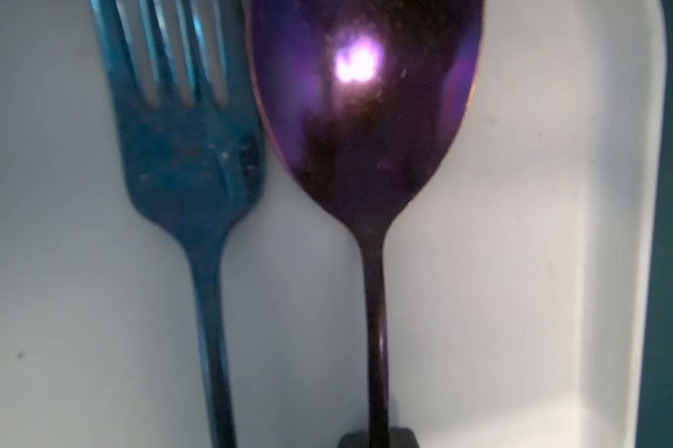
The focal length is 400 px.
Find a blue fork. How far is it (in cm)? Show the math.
Location: (191, 146)
Opposite edges: (127, 186), (262, 158)
Apparent size = sqrt((262 - 127)^2 + (186 - 158)^2) = 138 px
True size ≈ 2.3 cm
Depth = focal length * true size / apparent size = 400 * 2.3 / 138 = 6.7 cm
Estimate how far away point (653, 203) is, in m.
0.101
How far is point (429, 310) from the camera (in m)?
0.094
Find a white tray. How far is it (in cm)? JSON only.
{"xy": [26, 416], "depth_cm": 7.8}
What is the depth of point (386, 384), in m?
0.091
